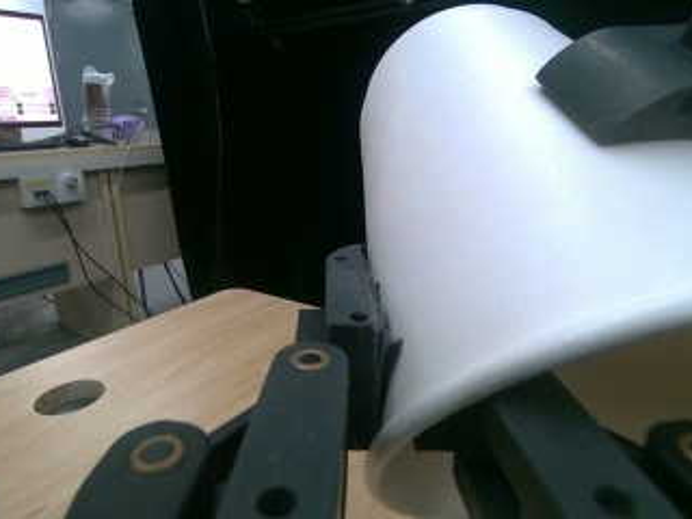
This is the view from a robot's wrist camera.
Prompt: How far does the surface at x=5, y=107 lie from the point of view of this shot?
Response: 148.3 centimetres.

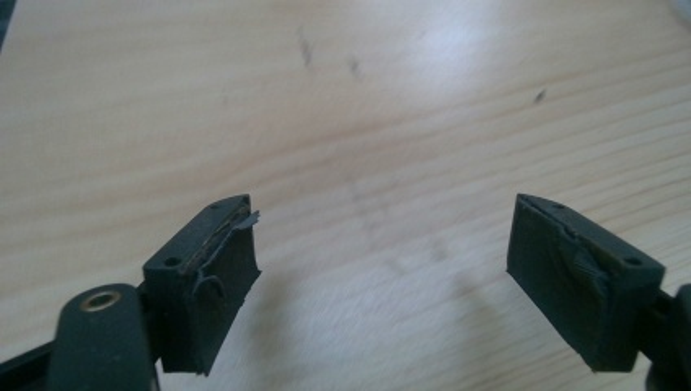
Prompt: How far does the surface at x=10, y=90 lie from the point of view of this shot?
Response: 16.5 centimetres.

